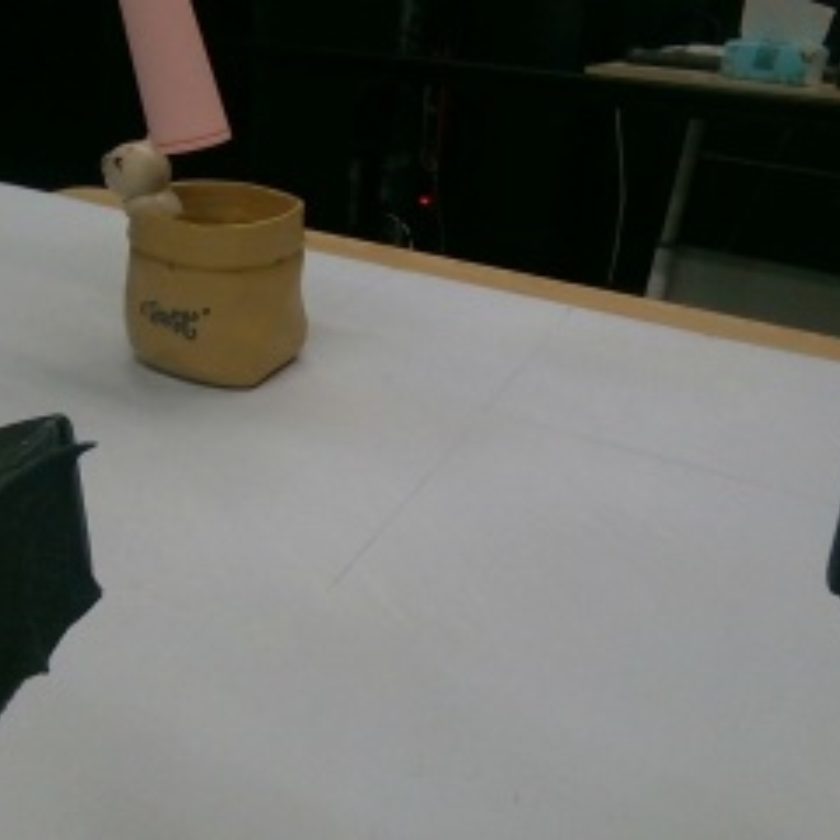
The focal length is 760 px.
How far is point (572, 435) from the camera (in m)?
0.32
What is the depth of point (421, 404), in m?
0.34
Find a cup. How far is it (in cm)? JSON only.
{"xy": [215, 281], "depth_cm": 31.9}
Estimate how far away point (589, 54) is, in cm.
152.9
